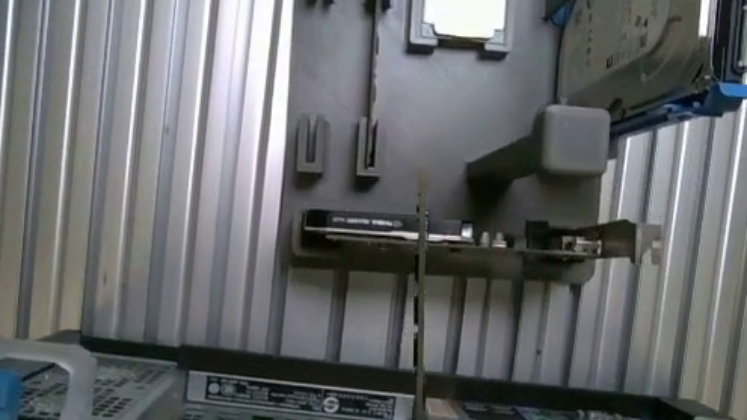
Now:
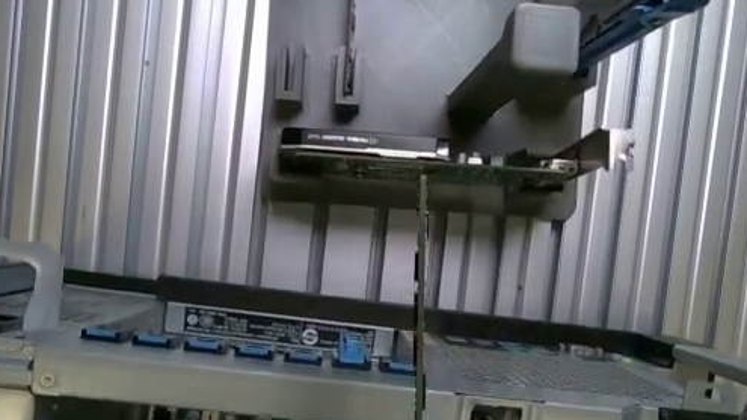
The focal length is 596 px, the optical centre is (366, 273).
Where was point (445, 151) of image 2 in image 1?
[469, 233]
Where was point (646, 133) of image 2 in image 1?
[663, 202]
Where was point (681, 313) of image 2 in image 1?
[698, 377]
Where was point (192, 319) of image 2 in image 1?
[213, 388]
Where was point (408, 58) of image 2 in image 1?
[428, 125]
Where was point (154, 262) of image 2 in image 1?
[175, 325]
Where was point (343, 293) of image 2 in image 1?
[363, 358]
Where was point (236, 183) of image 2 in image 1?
[256, 248]
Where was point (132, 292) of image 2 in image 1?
[153, 359]
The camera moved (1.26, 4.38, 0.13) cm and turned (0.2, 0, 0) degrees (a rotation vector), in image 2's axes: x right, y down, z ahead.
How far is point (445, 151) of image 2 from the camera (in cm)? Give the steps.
Match in image 1: (469, 233)
Lens distortion: small
Corrected for the turn = (469, 233) rotated by (-0.2, 0, 0) degrees = (469, 235)
Shift in y = 235 − 151 = 84 px
Pixels from centre = 235 − 273 = -38 px
Depth = (focal length × move down − pixels from centre × move ahead) / shift = (596 × 4.38 − (-38) × 0.13) / 84 = (2610.48 − (-4.94)) / 84 = 2615.42 / 84 = 31.1 cm
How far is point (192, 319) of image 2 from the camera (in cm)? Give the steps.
Match in image 1: (213, 388)
Lens distortion: small
Corrected for the turn = (213, 388) rotated by (-0.2, 0, 0) degrees = (213, 390)
Shift in y = 390 − 319 = 71 px
Pixels from centre = 390 − 273 = 117 px
Depth = (focal length × move down − pixels from centre × move ahead) / shift = (596 × 4.38 − 117 × 0.13) / 71 = (2610.48 − 15.21) / 71 = 2595.27 / 71 = 36.6 cm
